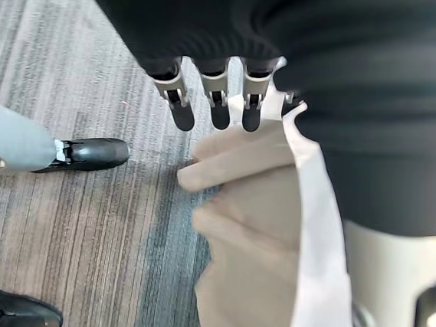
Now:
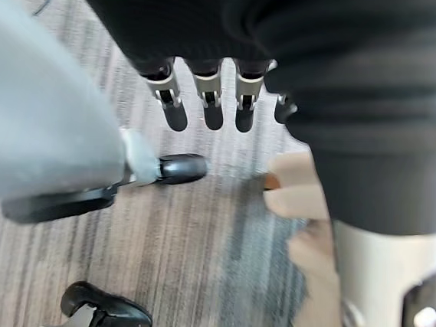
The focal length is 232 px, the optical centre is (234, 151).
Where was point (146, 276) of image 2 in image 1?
[54, 271]
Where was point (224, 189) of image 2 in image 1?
[148, 175]
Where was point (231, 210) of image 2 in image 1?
[154, 196]
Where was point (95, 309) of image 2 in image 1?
out of view
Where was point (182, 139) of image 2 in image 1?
[100, 122]
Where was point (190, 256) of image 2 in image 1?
[107, 246]
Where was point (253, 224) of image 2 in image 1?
[179, 210]
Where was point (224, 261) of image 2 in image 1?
[147, 249]
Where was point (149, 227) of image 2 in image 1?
[58, 217]
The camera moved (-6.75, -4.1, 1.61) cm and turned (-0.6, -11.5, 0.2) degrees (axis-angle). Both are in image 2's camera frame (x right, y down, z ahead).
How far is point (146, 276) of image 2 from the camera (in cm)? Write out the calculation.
Match in image 1: (54, 271)
Lens distortion: small
Corrected for the turn = (54, 271) rotated by (0.6, 11.5, -0.2) degrees = (120, 254)
Disparity in x = 120 − 146 = -26 px
Pixels from centre = 120 − 234 = -114 px
Depth = (focal length × move right − pixels from centre × move ahead) ÷ disparity = (232 × (-6.75) − (-114) × 1.61) ÷ (-26) = (-1566 − (-183.54)) ÷ (-26) = -1382.46 ÷ (-26) = 53.2 cm
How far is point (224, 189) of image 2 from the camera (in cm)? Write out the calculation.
Match in image 1: (148, 175)
Lens distortion: small
Corrected for the turn = (148, 175) rotated by (0.6, 11.5, -0.2) degrees = (198, 172)
Disparity in x = 198 − 224 = -26 px
Pixels from centre = 198 − 234 = -36 px
Depth = (focal length × move right − pixels from centre × move ahead) ÷ disparity = (232 × (-6.75) − (-36) × 1.61) ÷ (-26) = (-1566 − (-57.96)) ÷ (-26) = -1508.04 ÷ (-26) = 58.0 cm
